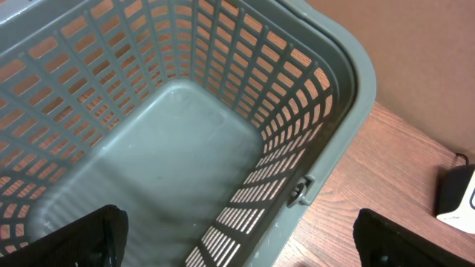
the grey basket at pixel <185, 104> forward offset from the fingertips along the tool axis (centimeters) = 37.1
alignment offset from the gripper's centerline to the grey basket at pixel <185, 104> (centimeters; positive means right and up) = [-10.1, -8.2]
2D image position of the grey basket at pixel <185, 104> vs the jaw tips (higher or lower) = higher
